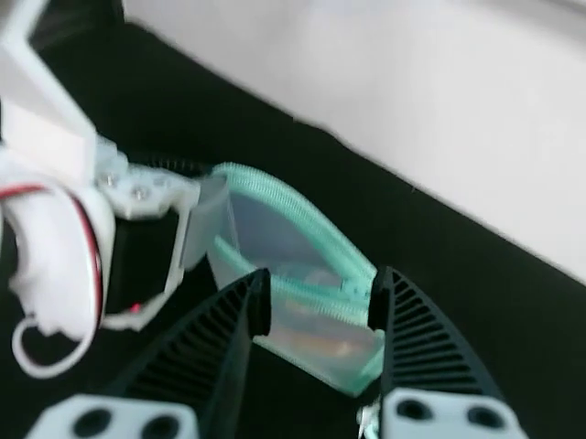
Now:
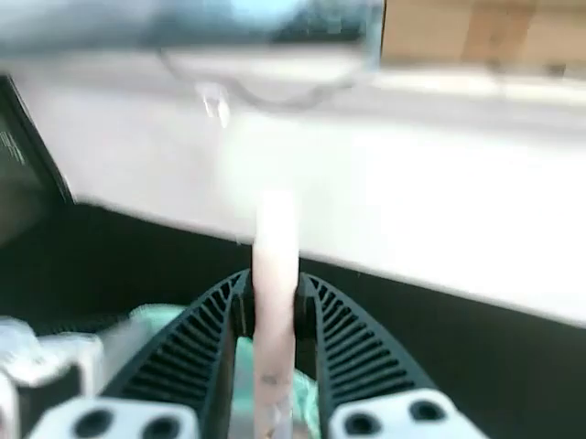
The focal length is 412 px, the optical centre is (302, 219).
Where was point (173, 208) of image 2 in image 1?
[231, 58]
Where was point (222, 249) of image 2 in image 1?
[273, 119]
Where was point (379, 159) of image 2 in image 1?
[500, 65]
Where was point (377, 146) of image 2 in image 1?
[506, 49]
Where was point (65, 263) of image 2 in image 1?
[107, 85]
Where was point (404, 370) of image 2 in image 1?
on the gripper
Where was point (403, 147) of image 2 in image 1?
[537, 59]
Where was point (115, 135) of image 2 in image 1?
out of view
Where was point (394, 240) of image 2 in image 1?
[468, 163]
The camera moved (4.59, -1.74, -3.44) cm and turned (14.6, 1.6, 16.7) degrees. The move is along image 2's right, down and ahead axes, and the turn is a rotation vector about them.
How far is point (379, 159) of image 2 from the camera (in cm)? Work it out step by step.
In image 1: (500, 65)
Lens distortion: small
Corrected for the turn = (500, 65) rotated by (-14.6, -1.6, -16.7) degrees = (439, 133)
Shift in x = 439 − 379 = 60 px
Pixels from centre = 439 − 302 = 137 px
Depth = (focal length × move right − pixels from centre × move ahead) / shift = (412 × 4.59 − 137 × (-3.44)) / 60 = (1891.08 − (-471.28)) / 60 = 2362.36 / 60 = 39.4 cm
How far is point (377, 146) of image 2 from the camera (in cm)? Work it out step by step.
In image 1: (506, 49)
Lens distortion: small
Corrected for the turn = (506, 49) rotated by (-14.6, -1.6, -16.7) degrees = (439, 118)
Shift in x = 439 − 377 = 62 px
Pixels from centre = 439 − 302 = 137 px
Depth = (focal length × move right − pixels from centre × move ahead) / shift = (412 × 4.59 − 137 × (-3.44)) / 62 = (1891.08 − (-471.28)) / 62 = 2362.36 / 62 = 38.1 cm
